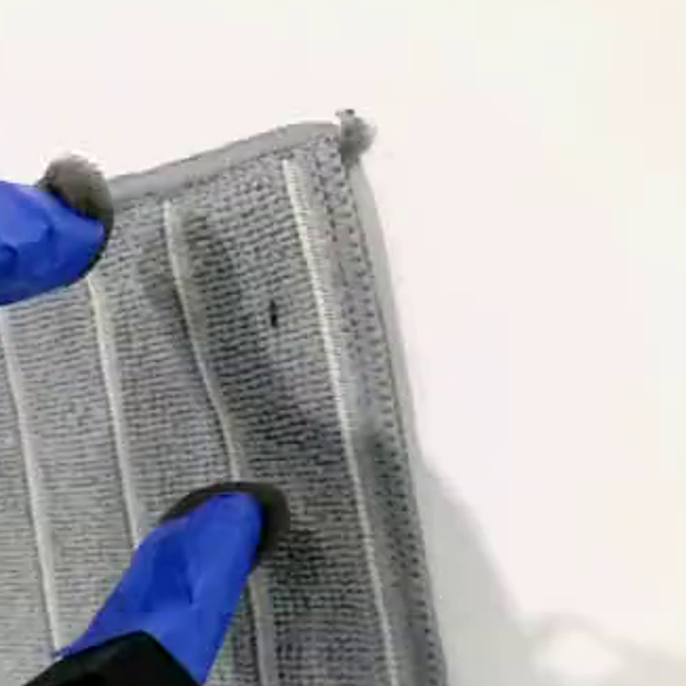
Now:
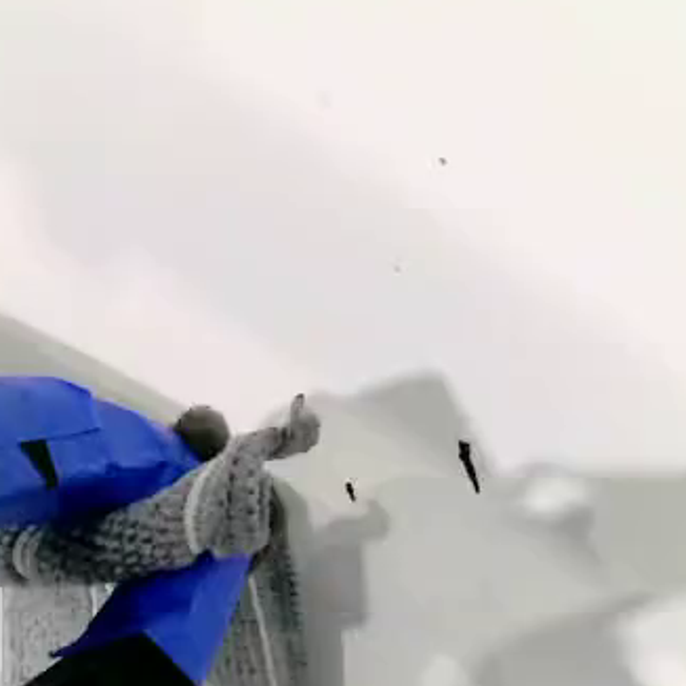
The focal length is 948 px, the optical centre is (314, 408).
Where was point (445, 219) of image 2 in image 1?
out of view
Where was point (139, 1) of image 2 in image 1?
out of view
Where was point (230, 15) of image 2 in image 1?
out of view
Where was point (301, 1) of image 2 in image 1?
out of view
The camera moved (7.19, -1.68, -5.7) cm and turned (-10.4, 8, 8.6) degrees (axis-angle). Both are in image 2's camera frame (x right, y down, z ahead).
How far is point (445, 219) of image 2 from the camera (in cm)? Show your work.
Match in image 1: out of view, so can't triangulate
Depth by eye ≈ 14.1 cm
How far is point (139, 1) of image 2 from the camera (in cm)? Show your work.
Match in image 1: out of view, so can't triangulate
Depth by eye ≈ 14.6 cm
